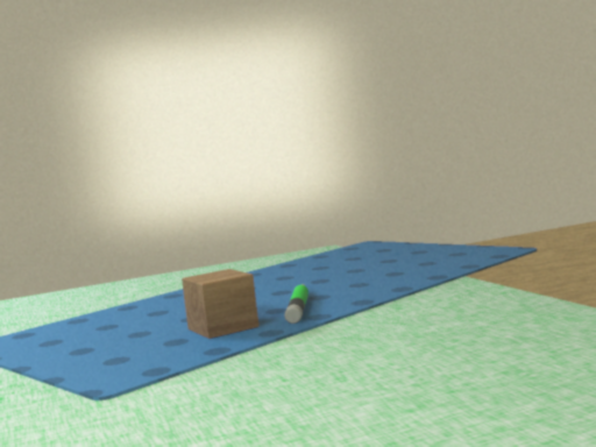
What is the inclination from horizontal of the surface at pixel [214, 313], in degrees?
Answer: 90
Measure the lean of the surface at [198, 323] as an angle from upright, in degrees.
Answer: 0
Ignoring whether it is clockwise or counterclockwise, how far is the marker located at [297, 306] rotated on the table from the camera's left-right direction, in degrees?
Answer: 85
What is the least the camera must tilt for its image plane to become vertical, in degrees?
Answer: 7
